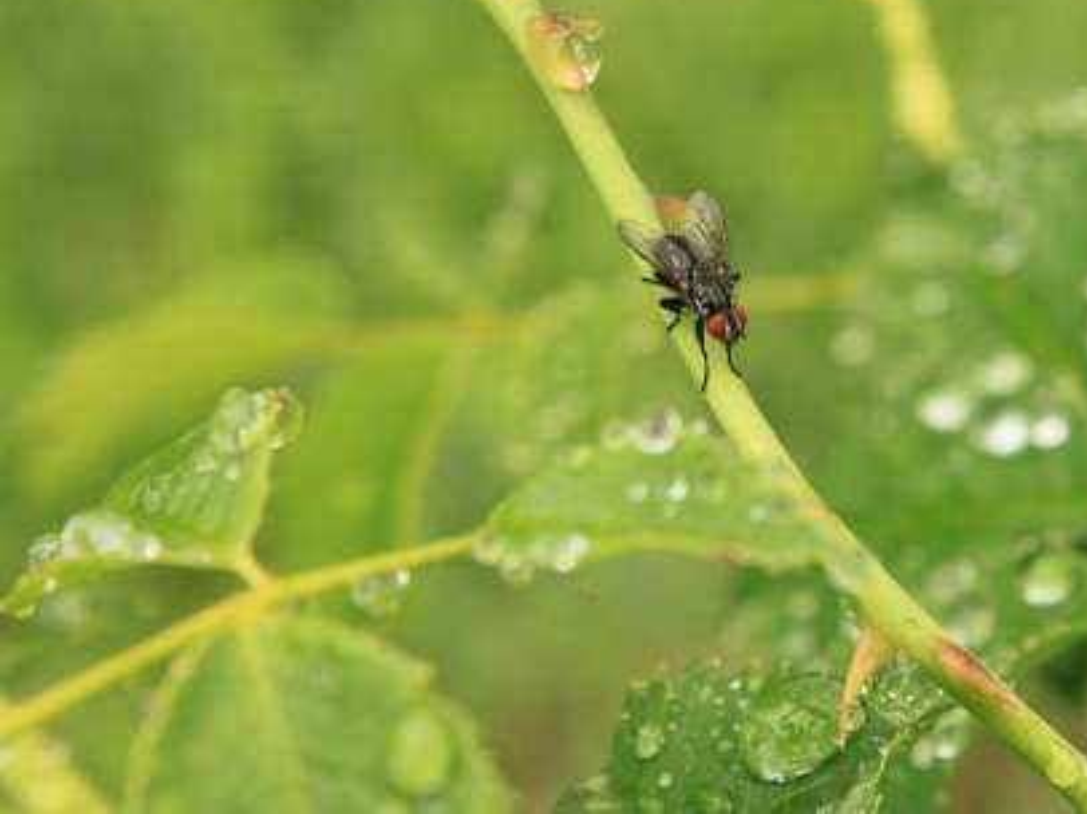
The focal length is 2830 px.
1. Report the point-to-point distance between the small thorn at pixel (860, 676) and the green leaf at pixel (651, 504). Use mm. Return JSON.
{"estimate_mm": 11}
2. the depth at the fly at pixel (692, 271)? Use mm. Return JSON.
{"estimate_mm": 136}
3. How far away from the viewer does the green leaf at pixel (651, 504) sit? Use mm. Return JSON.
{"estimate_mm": 104}
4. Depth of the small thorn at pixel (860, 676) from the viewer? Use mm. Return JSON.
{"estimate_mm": 108}
